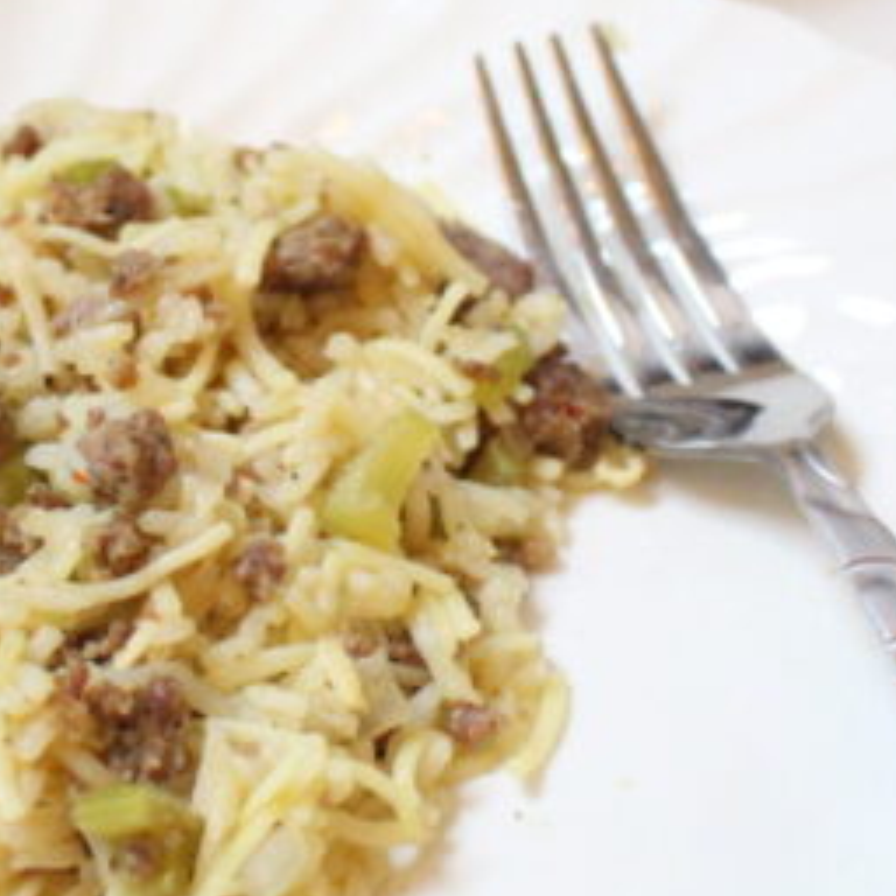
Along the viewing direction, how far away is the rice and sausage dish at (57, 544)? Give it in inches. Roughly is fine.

17

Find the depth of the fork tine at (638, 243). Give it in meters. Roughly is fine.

0.49

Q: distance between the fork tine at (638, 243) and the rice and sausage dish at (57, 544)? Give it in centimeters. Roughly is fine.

10

